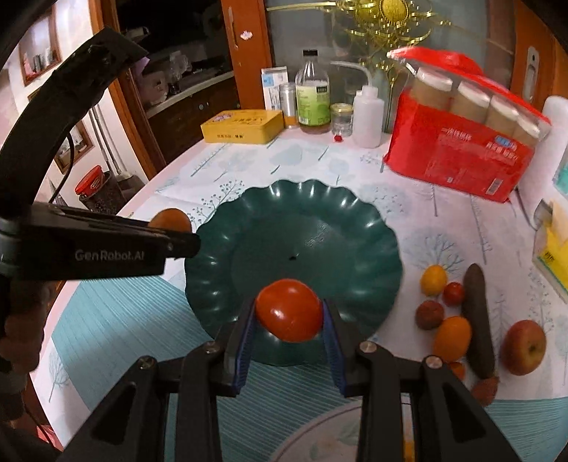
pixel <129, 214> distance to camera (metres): 0.372
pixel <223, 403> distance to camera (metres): 0.162
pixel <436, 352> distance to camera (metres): 0.152
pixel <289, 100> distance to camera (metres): 0.463
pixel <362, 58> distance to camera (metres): 0.401
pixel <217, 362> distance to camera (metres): 0.067
